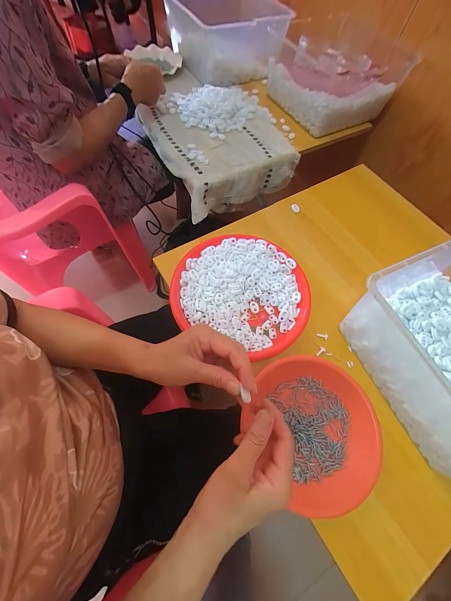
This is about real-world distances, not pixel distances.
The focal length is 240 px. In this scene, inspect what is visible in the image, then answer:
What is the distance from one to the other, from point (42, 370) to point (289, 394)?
32.9cm

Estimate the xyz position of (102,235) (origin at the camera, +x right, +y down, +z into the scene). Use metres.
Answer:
(-0.341, -0.179, 0.669)

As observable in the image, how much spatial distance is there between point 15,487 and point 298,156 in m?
0.75

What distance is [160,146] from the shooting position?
606 mm

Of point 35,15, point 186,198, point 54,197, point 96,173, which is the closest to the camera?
point 35,15

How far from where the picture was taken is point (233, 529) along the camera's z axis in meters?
0.20

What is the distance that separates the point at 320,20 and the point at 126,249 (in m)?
0.82

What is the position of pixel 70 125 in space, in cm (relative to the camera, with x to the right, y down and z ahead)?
(-29.1, -32.9, 45.5)

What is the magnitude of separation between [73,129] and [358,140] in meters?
0.77

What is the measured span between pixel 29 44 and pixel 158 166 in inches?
13.29

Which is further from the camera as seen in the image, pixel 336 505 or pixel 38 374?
pixel 336 505

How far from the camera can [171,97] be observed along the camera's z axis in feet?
2.17

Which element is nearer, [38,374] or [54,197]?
[38,374]

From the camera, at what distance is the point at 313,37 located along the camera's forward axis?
0.66 metres

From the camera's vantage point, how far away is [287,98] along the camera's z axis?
64.0cm

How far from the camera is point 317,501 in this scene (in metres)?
0.31

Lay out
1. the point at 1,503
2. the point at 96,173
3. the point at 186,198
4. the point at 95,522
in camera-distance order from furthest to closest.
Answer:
the point at 186,198 > the point at 96,173 > the point at 95,522 > the point at 1,503

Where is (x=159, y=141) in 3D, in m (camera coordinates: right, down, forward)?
(-0.165, -0.396, 0.602)

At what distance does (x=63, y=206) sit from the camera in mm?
527

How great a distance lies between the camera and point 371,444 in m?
0.34

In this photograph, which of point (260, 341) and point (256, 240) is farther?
point (256, 240)

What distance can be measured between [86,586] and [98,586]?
1.7cm

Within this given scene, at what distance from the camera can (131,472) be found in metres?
0.40
